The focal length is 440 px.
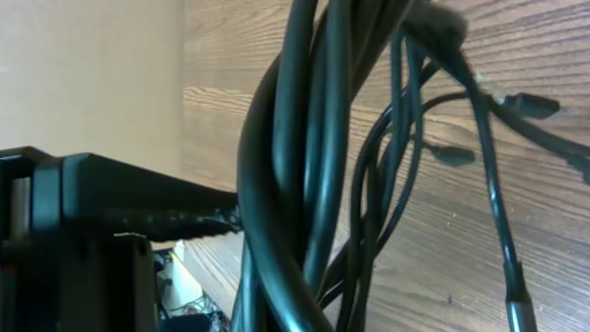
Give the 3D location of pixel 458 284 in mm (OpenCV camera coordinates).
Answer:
(146, 106, 399)

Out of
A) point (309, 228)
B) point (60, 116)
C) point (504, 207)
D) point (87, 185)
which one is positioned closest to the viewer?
point (309, 228)

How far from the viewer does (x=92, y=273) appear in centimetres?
13.3

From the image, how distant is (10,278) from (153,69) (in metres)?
0.88

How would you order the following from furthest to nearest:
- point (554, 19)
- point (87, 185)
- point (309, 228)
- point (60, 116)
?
point (60, 116), point (554, 19), point (87, 185), point (309, 228)

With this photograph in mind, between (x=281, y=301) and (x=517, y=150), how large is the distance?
0.33 m

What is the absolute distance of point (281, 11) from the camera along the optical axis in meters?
0.62

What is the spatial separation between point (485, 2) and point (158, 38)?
726 mm

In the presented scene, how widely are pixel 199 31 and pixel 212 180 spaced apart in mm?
295

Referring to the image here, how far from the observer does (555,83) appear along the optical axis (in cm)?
32.7

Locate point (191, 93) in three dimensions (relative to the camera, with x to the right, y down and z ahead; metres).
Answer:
(-0.221, -0.152, 0.922)

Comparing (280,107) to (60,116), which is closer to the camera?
(280,107)

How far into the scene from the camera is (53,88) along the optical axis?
0.84 metres

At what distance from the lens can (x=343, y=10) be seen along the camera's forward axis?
0.09 m

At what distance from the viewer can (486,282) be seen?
1.229 ft

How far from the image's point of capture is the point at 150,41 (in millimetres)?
917

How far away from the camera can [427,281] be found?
0.43m

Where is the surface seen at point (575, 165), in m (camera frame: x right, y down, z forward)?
(0.194, 0.000, 0.317)

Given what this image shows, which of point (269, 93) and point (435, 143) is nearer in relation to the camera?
point (269, 93)

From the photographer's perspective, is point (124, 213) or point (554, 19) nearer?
point (124, 213)

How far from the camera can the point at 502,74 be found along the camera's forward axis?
0.36 meters

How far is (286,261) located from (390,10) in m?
0.06

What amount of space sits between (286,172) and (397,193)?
1.274 ft
